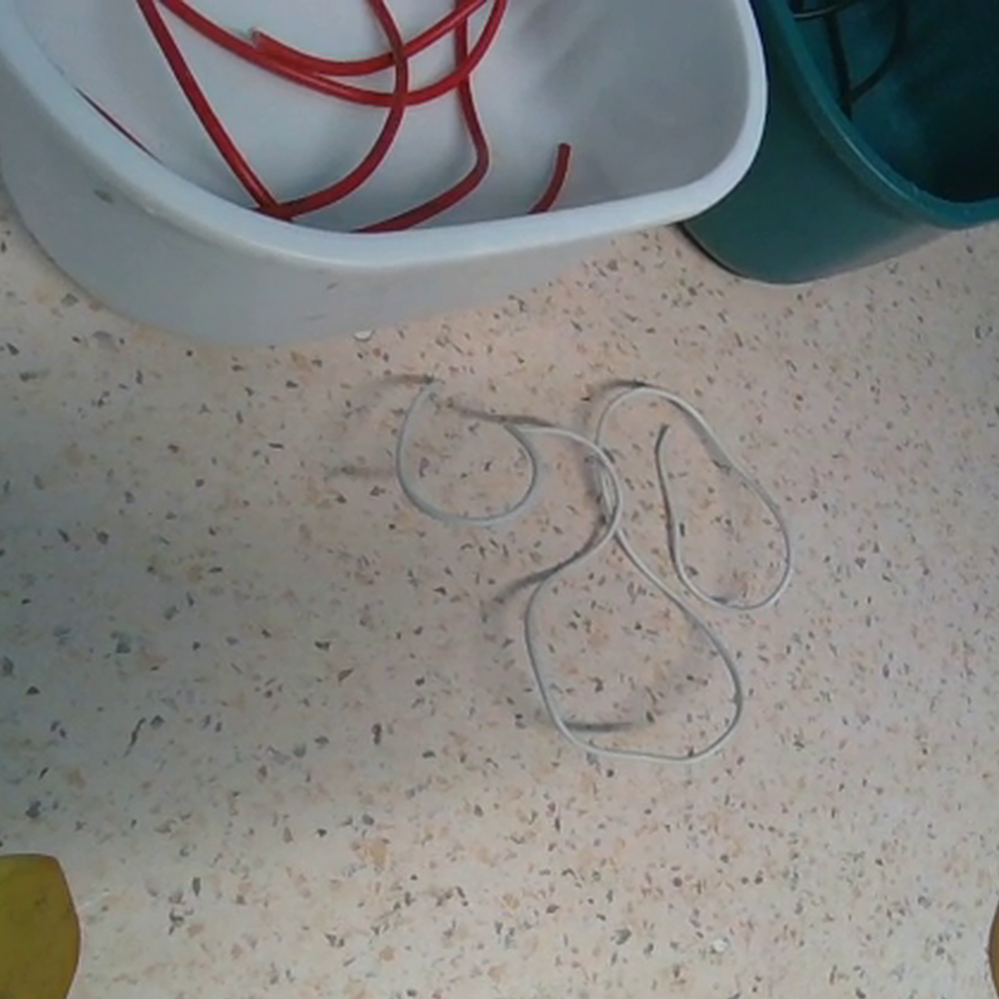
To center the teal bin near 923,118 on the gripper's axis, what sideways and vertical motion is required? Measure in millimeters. right 142 and up 67
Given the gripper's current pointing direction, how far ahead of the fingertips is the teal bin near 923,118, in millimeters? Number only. 312
